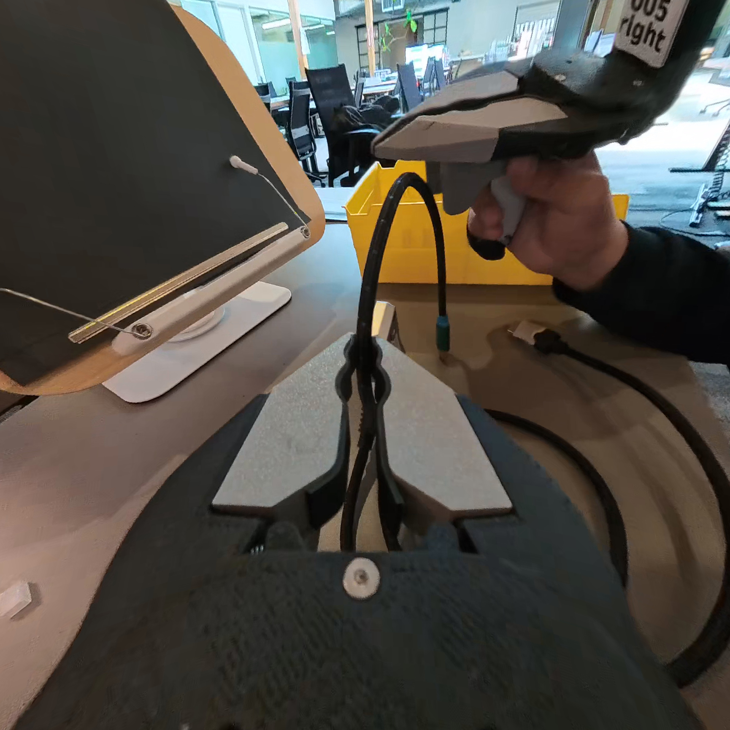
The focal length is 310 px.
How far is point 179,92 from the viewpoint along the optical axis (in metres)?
0.274

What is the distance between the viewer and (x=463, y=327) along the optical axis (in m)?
0.329

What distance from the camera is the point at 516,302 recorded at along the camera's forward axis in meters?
0.354

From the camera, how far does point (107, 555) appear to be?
0.642ft

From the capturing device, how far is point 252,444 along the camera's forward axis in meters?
0.078

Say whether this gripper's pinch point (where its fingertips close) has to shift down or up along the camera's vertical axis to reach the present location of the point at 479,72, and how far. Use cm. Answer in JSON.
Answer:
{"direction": "up", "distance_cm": 16.7}

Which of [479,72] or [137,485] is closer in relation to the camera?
[479,72]

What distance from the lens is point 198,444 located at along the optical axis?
253mm

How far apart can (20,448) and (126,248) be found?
0.206 meters

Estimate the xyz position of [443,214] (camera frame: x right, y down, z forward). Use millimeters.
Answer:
(84, -162, 329)

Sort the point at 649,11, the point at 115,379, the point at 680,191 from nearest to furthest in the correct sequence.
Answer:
the point at 649,11
the point at 115,379
the point at 680,191

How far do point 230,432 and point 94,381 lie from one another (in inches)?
7.64

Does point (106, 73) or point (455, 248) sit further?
point (455, 248)

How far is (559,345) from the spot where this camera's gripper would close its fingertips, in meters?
0.214

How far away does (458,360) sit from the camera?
0.294 m

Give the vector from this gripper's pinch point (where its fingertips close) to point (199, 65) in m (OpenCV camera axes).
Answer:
(-0.157, -0.270, 0.138)

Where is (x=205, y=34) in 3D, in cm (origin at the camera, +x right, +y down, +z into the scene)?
(-15.7, -32.5, 30.1)

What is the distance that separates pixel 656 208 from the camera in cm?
235.8

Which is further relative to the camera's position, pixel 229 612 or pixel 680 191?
pixel 680 191

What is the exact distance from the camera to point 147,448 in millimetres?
254

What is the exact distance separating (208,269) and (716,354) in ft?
1.486

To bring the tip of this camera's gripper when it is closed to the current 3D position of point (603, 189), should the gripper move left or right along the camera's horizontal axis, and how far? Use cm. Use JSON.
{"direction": "right", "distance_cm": 16.5}

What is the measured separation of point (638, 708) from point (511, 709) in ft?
0.053

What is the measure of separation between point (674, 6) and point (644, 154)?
191.91 inches

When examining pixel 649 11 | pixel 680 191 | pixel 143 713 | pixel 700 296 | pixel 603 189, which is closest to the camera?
pixel 143 713

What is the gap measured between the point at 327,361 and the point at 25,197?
24.2cm

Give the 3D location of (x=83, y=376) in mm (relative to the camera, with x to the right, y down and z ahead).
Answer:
(-187, 7, 203)
